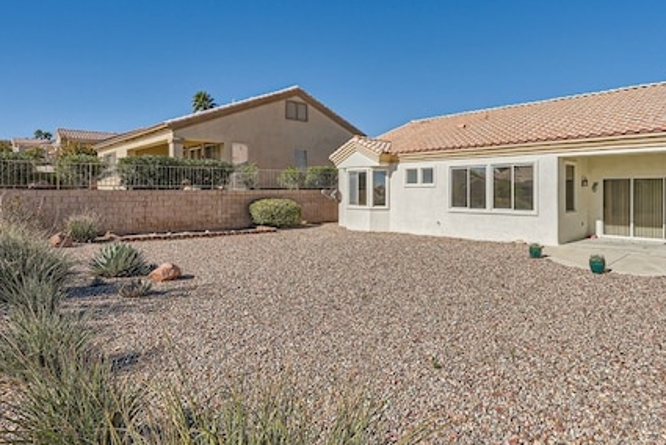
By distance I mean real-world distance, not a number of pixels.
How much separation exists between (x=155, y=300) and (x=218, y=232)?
11412mm

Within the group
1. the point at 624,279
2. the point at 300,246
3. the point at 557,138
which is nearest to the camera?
the point at 624,279

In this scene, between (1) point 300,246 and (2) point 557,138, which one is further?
(1) point 300,246

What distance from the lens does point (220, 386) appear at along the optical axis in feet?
16.6

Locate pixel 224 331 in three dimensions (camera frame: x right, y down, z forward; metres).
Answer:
(-1.59, 1.64, 7.31)

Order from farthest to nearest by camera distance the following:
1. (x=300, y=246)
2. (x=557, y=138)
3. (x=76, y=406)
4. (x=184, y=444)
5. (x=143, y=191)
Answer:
(x=143, y=191) → (x=300, y=246) → (x=557, y=138) → (x=76, y=406) → (x=184, y=444)

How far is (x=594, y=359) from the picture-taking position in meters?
5.41

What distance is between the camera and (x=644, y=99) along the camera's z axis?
1470 cm

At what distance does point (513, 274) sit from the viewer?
10437 millimetres

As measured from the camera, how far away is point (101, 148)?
34083 millimetres

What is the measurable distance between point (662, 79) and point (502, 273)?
41.8 ft

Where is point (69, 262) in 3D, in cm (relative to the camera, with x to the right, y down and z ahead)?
(-542, 79, 1044)

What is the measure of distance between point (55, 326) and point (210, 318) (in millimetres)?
2605

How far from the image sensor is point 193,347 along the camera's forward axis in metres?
6.66

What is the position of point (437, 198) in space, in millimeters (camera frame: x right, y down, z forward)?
(4393, -1015, 17967)

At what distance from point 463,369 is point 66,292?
26.7ft

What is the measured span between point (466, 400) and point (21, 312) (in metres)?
5.46

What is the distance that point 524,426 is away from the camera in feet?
13.3

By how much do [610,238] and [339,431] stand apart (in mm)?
15970

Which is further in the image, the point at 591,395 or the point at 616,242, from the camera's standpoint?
the point at 616,242

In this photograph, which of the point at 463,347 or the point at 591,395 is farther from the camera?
the point at 463,347

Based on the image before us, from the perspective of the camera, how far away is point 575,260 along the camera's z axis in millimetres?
11671

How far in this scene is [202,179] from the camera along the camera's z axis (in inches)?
864
